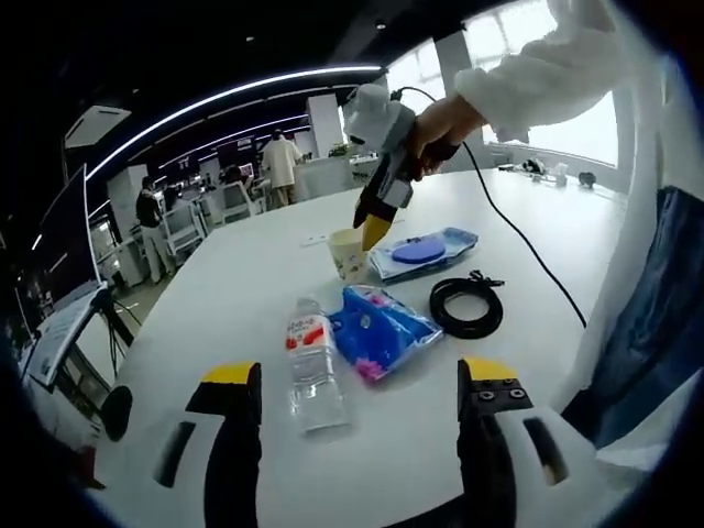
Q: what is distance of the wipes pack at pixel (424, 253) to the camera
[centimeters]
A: About 41.5 cm
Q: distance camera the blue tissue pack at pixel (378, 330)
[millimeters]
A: About 263 mm
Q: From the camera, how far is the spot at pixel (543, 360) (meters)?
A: About 0.183 m
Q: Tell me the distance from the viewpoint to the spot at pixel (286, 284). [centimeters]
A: About 43.1 cm
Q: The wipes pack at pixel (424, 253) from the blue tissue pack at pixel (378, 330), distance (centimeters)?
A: About 20.4 cm
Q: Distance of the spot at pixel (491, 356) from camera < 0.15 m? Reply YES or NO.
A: NO
